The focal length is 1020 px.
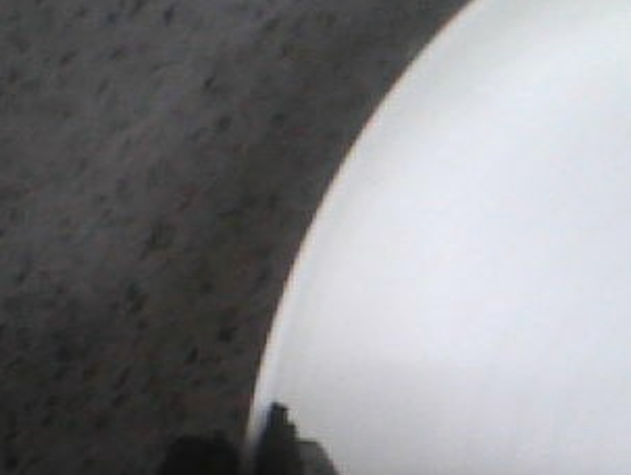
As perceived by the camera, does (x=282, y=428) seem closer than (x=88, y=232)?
Yes

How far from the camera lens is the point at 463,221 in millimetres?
170

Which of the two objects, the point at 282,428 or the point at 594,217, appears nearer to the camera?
the point at 282,428

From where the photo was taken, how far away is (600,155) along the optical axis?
0.179 meters

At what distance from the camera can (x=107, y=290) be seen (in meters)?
0.159

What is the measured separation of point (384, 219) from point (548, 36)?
43 millimetres

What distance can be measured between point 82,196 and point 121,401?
0.033 metres

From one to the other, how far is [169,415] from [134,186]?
0.037 m

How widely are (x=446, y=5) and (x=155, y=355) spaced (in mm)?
83

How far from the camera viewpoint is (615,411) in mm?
178

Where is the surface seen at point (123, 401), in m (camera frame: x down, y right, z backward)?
(0.026, -0.030, -0.157)

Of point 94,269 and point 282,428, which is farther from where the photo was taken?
point 94,269

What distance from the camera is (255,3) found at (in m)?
0.175

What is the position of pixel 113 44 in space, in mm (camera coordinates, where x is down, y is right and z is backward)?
(-31, -33, -165)

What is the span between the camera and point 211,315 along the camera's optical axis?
16.5 centimetres

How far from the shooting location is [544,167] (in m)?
0.175

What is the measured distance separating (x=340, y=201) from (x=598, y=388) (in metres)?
0.057

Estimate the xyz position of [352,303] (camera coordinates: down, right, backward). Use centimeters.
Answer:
(1.0, 0.6, -16.1)

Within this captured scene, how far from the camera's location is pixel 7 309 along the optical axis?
153 millimetres

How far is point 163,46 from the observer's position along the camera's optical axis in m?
0.168
